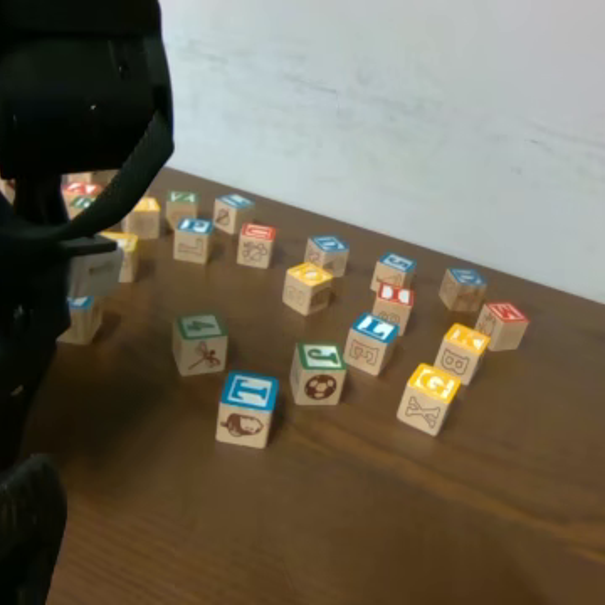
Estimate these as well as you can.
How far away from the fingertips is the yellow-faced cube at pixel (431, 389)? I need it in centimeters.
27.2 cm

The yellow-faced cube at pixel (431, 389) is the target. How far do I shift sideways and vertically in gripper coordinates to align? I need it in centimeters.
right by 6.4 cm / down by 13.0 cm

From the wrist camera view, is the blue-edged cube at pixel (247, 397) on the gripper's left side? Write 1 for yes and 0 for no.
1

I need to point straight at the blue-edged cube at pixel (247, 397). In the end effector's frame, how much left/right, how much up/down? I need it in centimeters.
left by 4.9 cm / down by 11.1 cm

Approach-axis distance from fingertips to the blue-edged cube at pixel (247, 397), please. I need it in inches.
7.5 in

